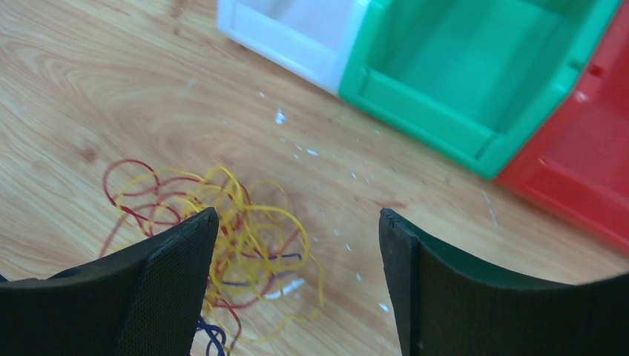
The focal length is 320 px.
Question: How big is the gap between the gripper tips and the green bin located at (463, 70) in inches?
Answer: 7.9 inches.

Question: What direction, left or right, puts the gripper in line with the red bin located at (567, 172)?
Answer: Right.

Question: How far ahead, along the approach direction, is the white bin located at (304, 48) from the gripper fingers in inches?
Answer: 5.6 inches.

